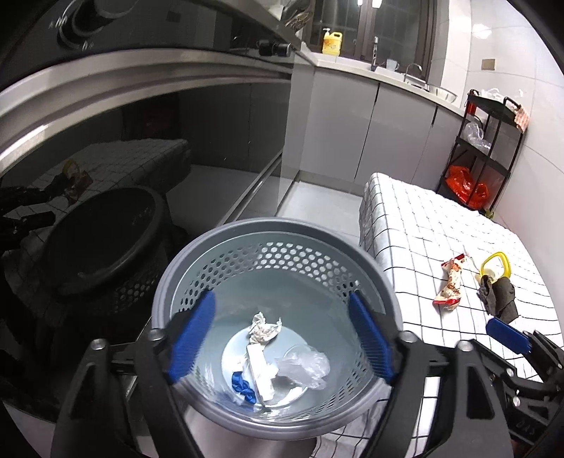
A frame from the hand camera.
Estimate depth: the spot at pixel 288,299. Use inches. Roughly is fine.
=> about 15 inches
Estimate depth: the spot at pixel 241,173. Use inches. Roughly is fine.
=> about 18 inches
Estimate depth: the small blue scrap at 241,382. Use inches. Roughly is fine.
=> about 13 inches
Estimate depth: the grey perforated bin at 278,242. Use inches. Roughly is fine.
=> about 13 inches
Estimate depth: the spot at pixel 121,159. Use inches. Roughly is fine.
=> about 6 inches
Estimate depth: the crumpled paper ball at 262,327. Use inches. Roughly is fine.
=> about 16 inches
